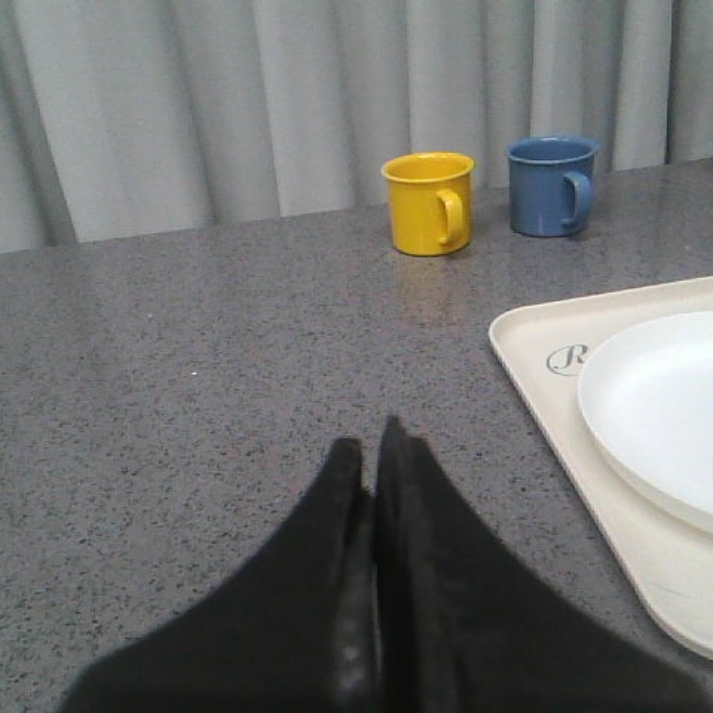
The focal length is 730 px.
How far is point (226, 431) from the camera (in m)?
0.411
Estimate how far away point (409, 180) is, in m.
0.575
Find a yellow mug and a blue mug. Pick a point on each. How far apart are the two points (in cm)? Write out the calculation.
Yellow mug: at (430, 184), depth ≈ 57.2 cm
Blue mug: at (551, 167), depth ≈ 58.6 cm
Offset in the image plane ≈ 10.0 cm
Depth offset = 58.6 − 57.2 = 1.4 cm
Total distance = √(offset in the image plane² + depth offset²) = √(10.0² + 1.4²) = 10.1 cm
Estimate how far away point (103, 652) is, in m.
0.288
